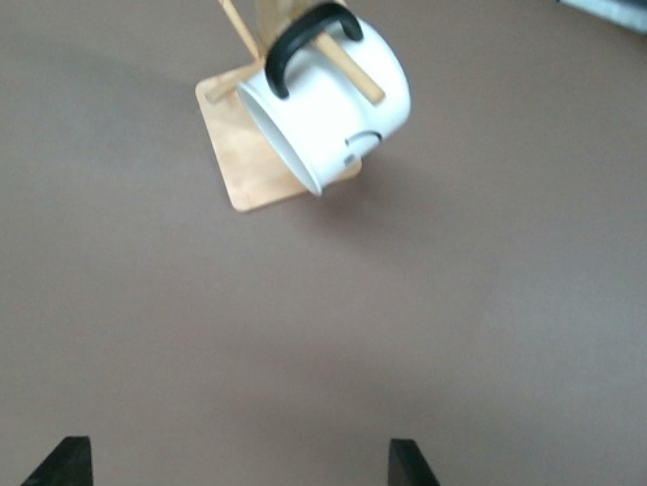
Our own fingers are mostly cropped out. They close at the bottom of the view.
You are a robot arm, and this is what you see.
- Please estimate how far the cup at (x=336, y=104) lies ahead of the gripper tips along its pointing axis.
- about 0.167 m
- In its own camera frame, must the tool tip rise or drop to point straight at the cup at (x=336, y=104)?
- up
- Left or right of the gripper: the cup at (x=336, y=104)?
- right
